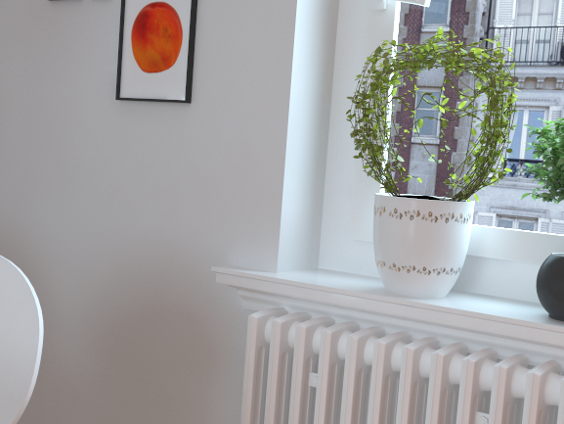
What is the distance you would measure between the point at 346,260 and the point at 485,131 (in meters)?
0.47

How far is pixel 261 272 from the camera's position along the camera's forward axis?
2021 mm

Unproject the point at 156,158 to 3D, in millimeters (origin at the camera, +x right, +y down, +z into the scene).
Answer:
(-321, -138, 2243)

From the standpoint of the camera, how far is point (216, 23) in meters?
2.13

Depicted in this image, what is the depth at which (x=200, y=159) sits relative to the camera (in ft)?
7.09

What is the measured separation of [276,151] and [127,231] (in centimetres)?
52

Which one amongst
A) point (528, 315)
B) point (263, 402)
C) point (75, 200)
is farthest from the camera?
point (75, 200)

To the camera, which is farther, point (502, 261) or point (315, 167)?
point (315, 167)

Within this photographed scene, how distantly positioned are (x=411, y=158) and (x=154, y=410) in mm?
934

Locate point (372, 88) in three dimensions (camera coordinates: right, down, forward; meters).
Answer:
(0.20, -0.27, 1.89)

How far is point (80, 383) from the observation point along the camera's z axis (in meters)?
2.42

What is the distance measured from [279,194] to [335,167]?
200mm

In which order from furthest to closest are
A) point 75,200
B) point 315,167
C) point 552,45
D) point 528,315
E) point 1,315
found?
point 75,200 → point 315,167 → point 552,45 → point 528,315 → point 1,315

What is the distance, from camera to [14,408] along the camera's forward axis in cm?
144

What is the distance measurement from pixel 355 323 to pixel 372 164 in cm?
35

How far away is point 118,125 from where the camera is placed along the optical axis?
2318 mm

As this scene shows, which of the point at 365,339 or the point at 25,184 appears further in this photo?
the point at 25,184

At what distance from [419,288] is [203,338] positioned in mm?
623

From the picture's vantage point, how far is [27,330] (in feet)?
4.86

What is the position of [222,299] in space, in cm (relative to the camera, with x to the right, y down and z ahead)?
(-15, 21, 213)

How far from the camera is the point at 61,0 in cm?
243

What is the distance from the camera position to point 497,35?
1.78 m

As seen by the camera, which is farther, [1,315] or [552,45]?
[552,45]
